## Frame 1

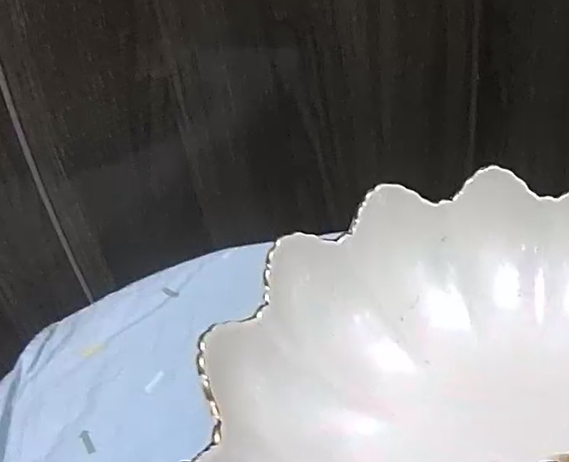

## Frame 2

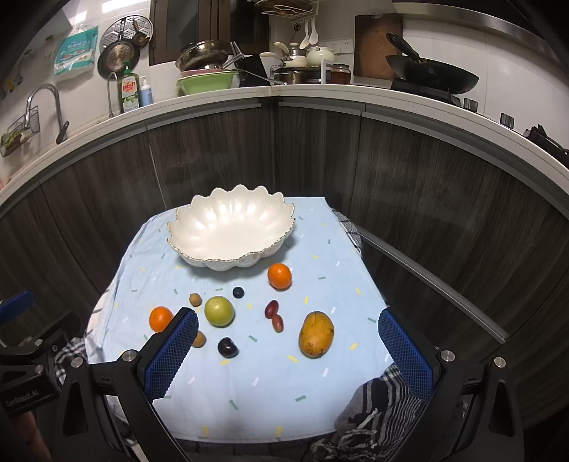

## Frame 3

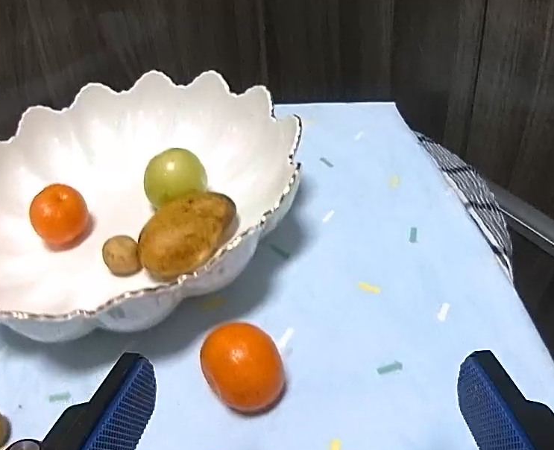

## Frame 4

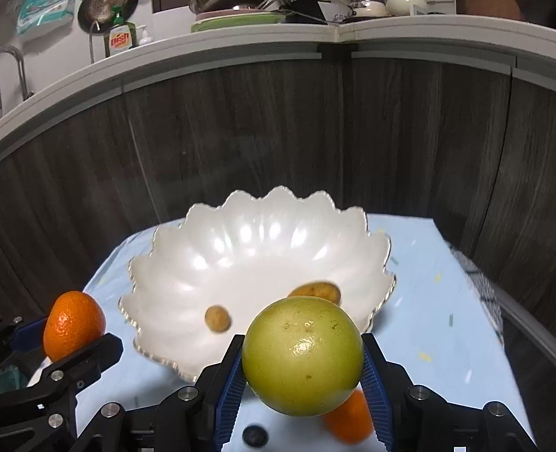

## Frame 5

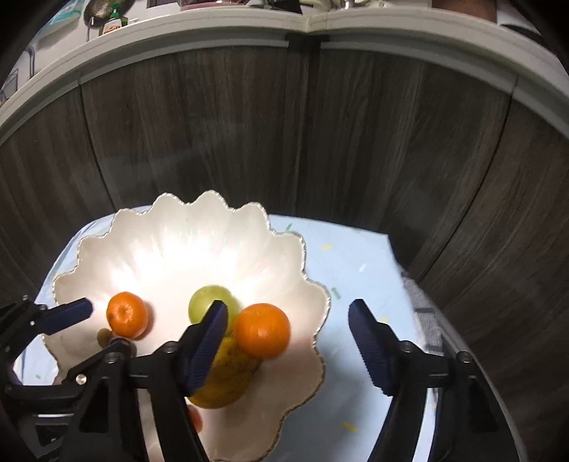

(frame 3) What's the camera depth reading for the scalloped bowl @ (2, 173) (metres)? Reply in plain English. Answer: Looking through the camera, the scalloped bowl @ (2, 173) is about 0.348 m away.
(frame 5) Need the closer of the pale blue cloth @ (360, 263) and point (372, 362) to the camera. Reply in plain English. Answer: Of the pale blue cloth @ (360, 263) and point (372, 362), the shallower in depth is point (372, 362).
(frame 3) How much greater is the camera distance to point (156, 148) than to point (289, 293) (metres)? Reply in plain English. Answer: The extra depth of point (156, 148) over point (289, 293) is 0.116 m.
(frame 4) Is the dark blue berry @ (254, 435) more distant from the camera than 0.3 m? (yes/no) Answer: No.
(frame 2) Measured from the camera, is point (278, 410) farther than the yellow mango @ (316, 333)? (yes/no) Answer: No.
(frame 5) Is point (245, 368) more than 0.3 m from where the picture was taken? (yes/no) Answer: No.
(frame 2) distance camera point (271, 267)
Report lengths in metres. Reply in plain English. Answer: Point (271, 267) lies at roughly 0.379 m from the camera.
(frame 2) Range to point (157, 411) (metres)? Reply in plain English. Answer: Measured from the camera, point (157, 411) is 0.199 m away.
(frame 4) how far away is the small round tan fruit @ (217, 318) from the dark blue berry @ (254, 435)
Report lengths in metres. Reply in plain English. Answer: As the crow flies, the dark blue berry @ (254, 435) to the small round tan fruit @ (217, 318) is 0.120 m.
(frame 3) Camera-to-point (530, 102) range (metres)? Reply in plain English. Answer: Point (530, 102) appears at a camera distance of 0.350 m.
